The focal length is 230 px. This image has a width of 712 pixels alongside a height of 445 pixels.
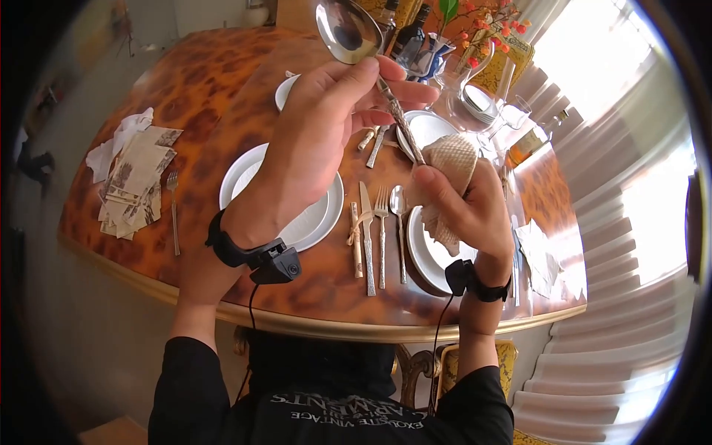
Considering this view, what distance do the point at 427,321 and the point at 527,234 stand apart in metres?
0.430

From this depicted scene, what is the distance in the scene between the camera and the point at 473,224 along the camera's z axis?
18.0cm

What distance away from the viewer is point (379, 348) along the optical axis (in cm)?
56.1

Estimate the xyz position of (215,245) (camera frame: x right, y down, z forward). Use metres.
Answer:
(-0.132, 0.019, 0.187)

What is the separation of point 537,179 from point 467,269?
0.751 meters

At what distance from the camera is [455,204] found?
18.0 cm

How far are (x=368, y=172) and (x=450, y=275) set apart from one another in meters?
0.282

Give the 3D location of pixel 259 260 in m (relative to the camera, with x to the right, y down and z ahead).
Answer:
(-0.094, 0.034, 0.209)

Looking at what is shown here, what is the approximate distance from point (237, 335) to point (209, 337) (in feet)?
1.384

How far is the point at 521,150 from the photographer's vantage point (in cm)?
61.1

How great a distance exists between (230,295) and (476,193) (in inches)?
15.23

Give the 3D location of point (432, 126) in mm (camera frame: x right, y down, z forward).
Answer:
(202, -258, 534)

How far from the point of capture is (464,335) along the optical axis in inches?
14.05

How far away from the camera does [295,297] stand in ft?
1.175

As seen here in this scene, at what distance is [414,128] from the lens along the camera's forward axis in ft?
1.701

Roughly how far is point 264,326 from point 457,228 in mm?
345

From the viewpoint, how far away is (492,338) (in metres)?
0.316

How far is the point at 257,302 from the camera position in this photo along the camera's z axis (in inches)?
13.61
